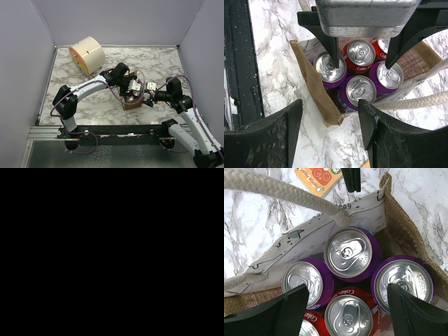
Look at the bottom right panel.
Sideways move to line up with the orange card at pixel (318, 177), please. A rough figure will do.
Answer:
About 59 mm left, I think.
Determine whether the red Coke can at pixel (349, 319) is within 60 mm of the end-effector fingertips. Reply YES or NO.
Answer:
YES.
gripper pushed 100 mm where it points... still short of the orange card at pixel (318, 177)? Reply YES or NO.
Answer:
YES.
